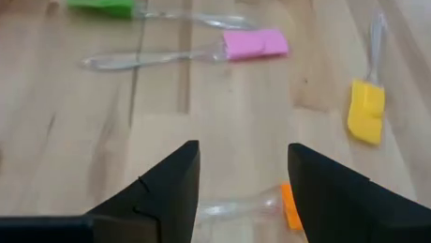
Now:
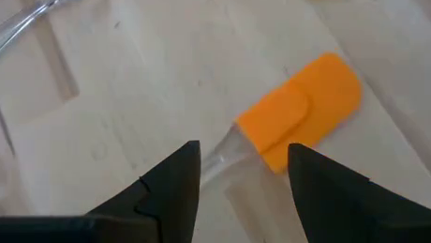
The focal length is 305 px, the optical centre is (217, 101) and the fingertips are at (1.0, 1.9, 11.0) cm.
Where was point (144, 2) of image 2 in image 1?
[252, 87]
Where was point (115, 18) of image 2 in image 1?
[231, 86]
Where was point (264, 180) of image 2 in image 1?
[281, 232]
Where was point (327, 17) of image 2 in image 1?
[355, 158]
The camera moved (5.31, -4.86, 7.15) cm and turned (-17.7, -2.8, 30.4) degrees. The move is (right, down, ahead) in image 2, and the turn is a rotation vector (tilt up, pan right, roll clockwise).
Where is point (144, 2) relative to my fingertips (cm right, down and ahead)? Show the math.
Same point in image 1: (252, 87)
Lens distortion: small
Corrected for the turn = (252, 87) rotated by (17.7, 2.8, -30.4) degrees = (231, -30)
Parallax in x = 231 - 144 = 87 px
Pixels from centre = 231 - 217 = 14 px
Depth = (focal length * move right - pixels from centre * move ahead) / parallax = (305 * 5.31 - 14 * 7.15) / 87 = (1619.55 - 100.1) / 87 = 1519.45 / 87 = 17.5 cm
Right of the camera = (x - centre x) * depth / focal length = (144 - 217) * 17.5 / 305 = -4.2 cm
Down from the camera = (y - centre y) * depth / focal length = (2 - 101) * 17.5 / 305 = -5.7 cm
From the fingertips = (right, down, depth) - fingertips = (-4.2, -5.7, 17.5) - (1.0, 1.9, 11.0) = (-5.2, -7.6, 6.5) cm
Between the fingers? no
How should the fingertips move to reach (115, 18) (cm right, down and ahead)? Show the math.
Same point in image 1: (231, 86)
Lens distortion: small
Corrected for the turn = (231, 86) rotated by (17.7, 2.8, -30.4) degrees = (211, -18)
Parallax in x = 211 - 115 = 96 px
Pixels from centre = 211 - 217 = -6 px
Depth = (focal length * move right - pixels from centre * move ahead) / parallax = (305 * 5.31 - (-6) * 7.15) / 96 = (1619.55 - (-42.9)) / 96 = 1662.45 / 96 = 17.3 cm
Right of the camera = (x - centre x) * depth / focal length = (115 - 217) * 17.3 / 305 = -5.8 cm
Down from the camera = (y - centre y) * depth / focal length = (18 - 101) * 17.3 / 305 = -4.7 cm
From the fingertips = (right, down, depth) - fingertips = (-5.8, -4.7, 17.3) - (1.0, 1.9, 11.0) = (-6.8, -6.6, 6.3) cm
Between the fingers? no
